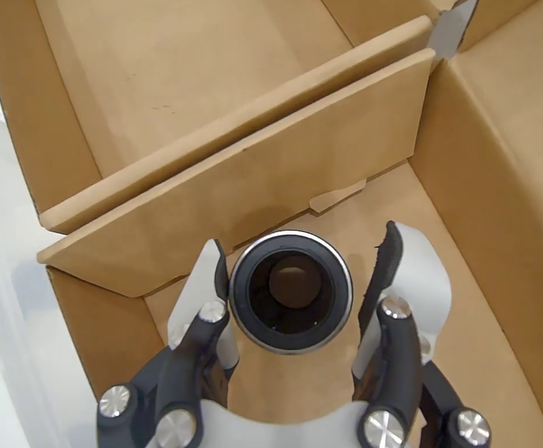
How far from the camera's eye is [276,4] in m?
0.209

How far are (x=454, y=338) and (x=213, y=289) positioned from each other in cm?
15.7

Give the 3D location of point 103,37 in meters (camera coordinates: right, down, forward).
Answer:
(-0.133, -0.147, 0.227)

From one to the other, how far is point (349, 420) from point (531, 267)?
0.410ft

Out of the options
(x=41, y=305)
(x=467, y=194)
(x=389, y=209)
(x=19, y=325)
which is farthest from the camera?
(x=41, y=305)

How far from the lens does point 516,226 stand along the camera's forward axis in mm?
117

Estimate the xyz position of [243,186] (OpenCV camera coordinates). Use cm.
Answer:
(-1.5, -1.8, 14.2)

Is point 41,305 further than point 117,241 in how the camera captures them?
Yes

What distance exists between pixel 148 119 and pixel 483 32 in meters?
0.205

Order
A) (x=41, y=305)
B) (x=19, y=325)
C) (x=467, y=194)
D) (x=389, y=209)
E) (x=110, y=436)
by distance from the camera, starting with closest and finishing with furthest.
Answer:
(x=110, y=436), (x=19, y=325), (x=467, y=194), (x=389, y=209), (x=41, y=305)

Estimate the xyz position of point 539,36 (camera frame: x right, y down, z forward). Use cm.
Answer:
(10.6, -7.6, 9.7)

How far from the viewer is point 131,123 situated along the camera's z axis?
0.212 meters

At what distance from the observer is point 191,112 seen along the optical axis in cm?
20.6

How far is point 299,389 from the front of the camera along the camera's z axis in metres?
0.170

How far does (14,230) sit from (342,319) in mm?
256

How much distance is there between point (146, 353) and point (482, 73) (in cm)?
22.6

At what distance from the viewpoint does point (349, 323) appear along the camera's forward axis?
0.171 metres

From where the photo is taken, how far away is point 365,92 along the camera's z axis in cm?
12.1

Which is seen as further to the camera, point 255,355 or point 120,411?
point 255,355

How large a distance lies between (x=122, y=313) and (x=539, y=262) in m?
0.221

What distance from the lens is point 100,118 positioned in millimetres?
216

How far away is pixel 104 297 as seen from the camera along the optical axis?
0.159 m

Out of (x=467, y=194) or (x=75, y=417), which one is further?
(x=75, y=417)
